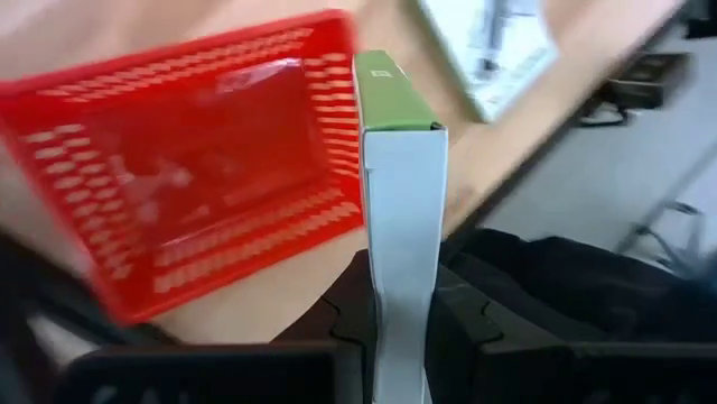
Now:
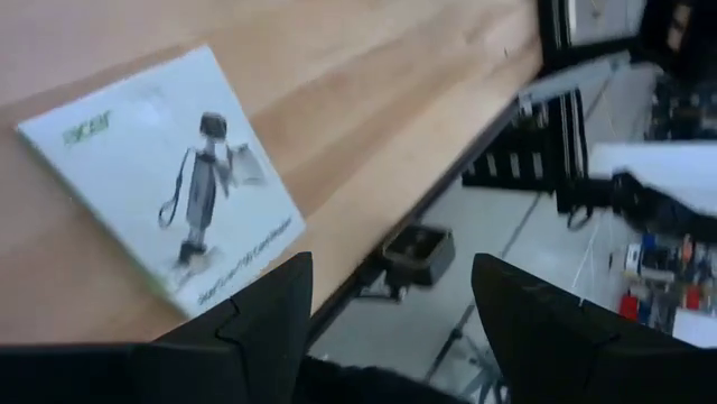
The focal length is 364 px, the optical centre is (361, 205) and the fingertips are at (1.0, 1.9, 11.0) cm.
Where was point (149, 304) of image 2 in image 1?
[459, 104]
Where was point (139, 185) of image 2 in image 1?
[461, 16]
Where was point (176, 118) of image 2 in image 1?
out of view
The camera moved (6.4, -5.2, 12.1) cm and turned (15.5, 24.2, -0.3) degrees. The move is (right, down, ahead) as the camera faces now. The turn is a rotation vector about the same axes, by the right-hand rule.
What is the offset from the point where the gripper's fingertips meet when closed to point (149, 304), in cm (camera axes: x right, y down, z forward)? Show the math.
In image 1: (459, 104)
Lens distortion: small
Without the rotation = (459, 104) rotated by (-15.5, -24.2, 0.3) degrees = (301, 207)
Shift in x = 301 - 149 = 152 px
Pixels from centre = 301 - 361 = -60 px
Depth = (focal length × move right - pixels from centre × move ahead) / shift = (364 × 6.4 - (-60) × 12.1) / 152 = (2329.6 - (-726)) / 152 = 3055.6 / 152 = 20.1 cm
Right of the camera = (x - centre x) × depth / focal length = (149 - 361) × 20.1 / 364 = -11.7 cm
Down from the camera = (y - centre y) × depth / focal length = (304 - 205) × 20.1 / 364 = 5.5 cm
Offset = (right, down, depth) - fingertips = (-11.7, 5.5, 20.1) - (1.0, 1.9, 11.0) = (-12.7, 3.6, 9.1) cm
Would the fingertips close on that exact spot? no
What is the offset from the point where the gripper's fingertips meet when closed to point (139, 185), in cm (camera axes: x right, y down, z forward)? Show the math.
In image 1: (461, 16)
Lens distortion: small
Without the rotation = (461, 16) rotated by (-15.5, -24.2, 0.3) degrees = (302, 132)
Shift in x = 302 - 139 = 163 px
Pixels from centre = 302 - 361 = -59 px
Depth = (focal length × move right - pixels from centre × move ahead) / shift = (364 × 6.4 - (-59) × 12.1) / 163 = (2329.6 - (-713.9)) / 163 = 3043.5 / 163 = 18.7 cm
Right of the camera = (x - centre x) × depth / focal length = (139 - 361) × 18.7 / 364 = -11.4 cm
Down from the camera = (y - centre y) × depth / focal length = (185 - 205) × 18.7 / 364 = -1.0 cm
Offset = (right, down, depth) - fingertips = (-11.4, -1.0, 18.7) - (1.0, 1.9, 11.0) = (-12.4, -2.9, 7.7) cm
Would the fingertips close on that exact spot? no
